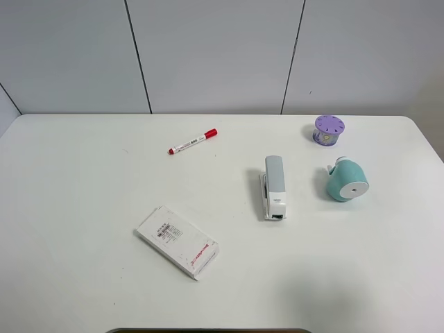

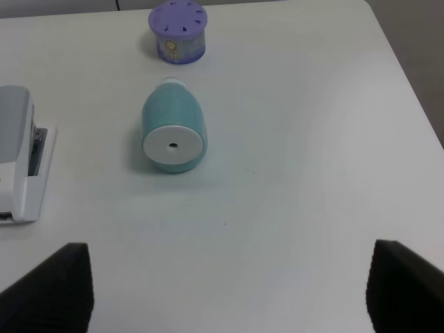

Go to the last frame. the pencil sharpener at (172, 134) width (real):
61 millimetres.
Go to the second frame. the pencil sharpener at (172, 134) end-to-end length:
100 millimetres.
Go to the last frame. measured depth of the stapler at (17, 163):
394 millimetres.
